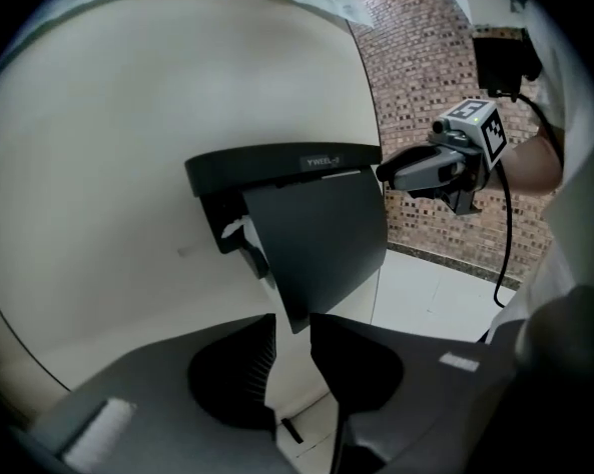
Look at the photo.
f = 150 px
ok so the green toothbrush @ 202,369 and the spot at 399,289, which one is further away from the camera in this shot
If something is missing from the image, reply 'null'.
null
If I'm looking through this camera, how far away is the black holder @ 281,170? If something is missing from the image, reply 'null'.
4.0 inches
